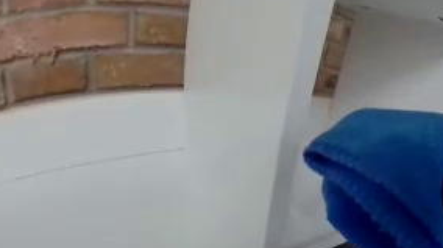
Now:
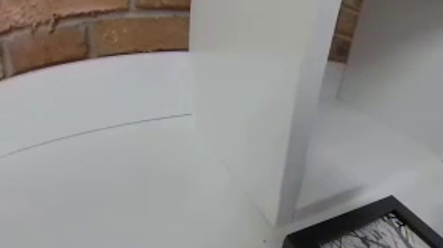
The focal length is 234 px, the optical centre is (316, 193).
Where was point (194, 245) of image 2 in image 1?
out of view
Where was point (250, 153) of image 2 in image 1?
[238, 196]
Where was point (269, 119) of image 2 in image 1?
[255, 170]
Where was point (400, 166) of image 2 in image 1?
hidden
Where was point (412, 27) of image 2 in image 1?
[394, 66]
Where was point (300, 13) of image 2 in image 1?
[281, 81]
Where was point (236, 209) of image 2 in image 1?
[225, 246]
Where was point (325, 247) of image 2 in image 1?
out of view
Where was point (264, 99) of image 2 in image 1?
[251, 151]
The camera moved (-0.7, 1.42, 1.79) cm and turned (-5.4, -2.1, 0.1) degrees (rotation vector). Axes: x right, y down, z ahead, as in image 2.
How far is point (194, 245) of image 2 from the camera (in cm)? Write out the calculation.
Match in image 1: out of view, so can't triangulate
Depth by eye ~ 13.9 cm
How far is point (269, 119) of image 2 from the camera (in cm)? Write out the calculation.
Match in image 1: (255, 170)
Lens distortion: small
With the camera's turn undone = (255, 170) rotated by (5.4, 2.1, -0.1) degrees = (263, 148)
Shift in y = 148 - 119 = 29 px
Pixels from centre = 148 - 193 = -45 px
Depth = (focal length * move down - pixels from centre * move ahead) / shift = (234 * 1.42 - (-45) * 1.79) / 29 = (332.28 - (-80.55)) / 29 = 412.83 / 29 = 14.2 cm
